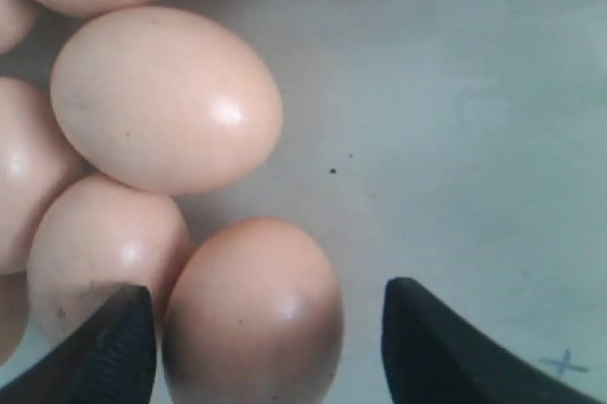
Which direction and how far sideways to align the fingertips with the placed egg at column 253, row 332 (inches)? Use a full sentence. The TCP must translate sideways to align with the placed egg at column 253, row 332, by 0.1 inches to the left.
